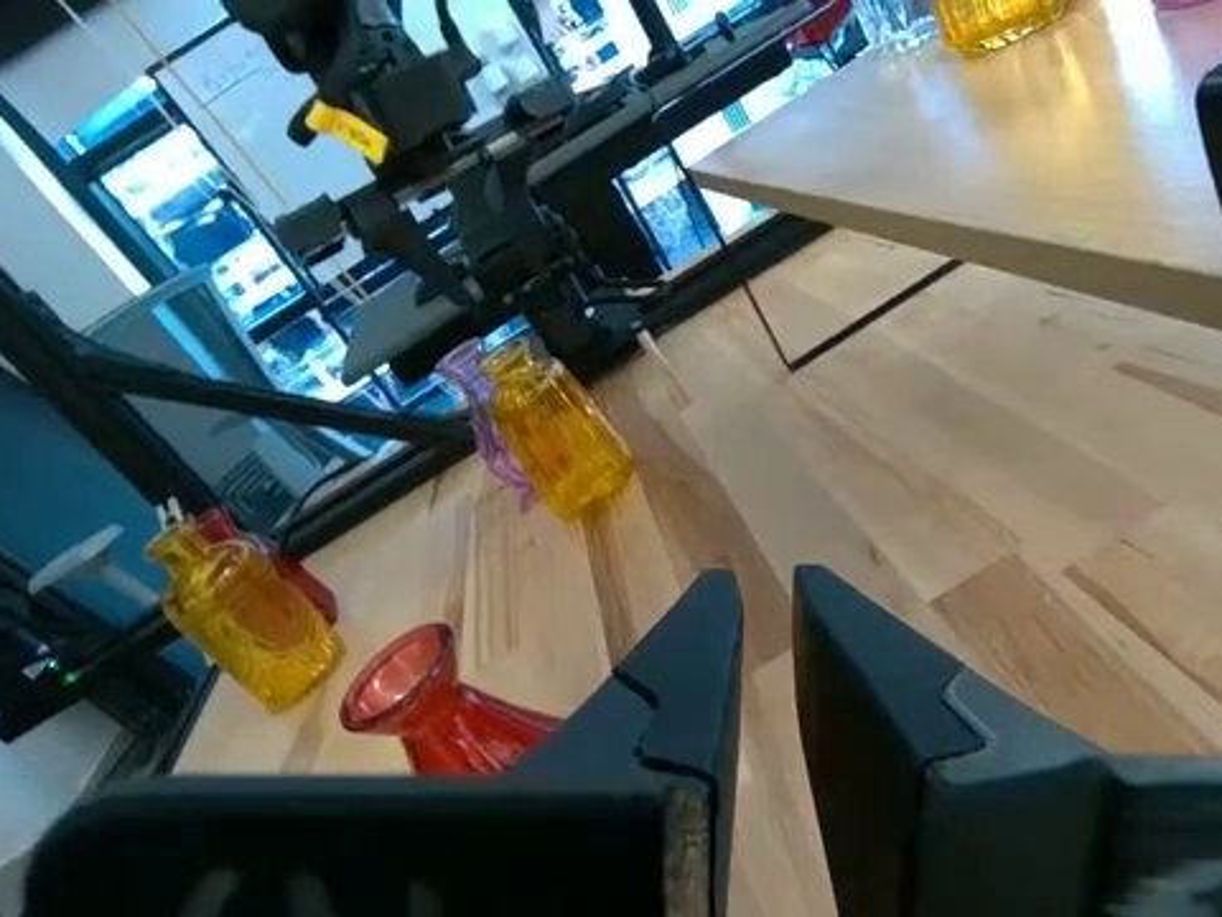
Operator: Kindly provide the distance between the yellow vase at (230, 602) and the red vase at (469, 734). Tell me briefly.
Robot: roughly 0.315 m
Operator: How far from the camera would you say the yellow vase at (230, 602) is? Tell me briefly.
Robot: Maybe 0.503 m.
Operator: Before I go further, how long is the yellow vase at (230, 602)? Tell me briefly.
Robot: Roughly 0.131 m.
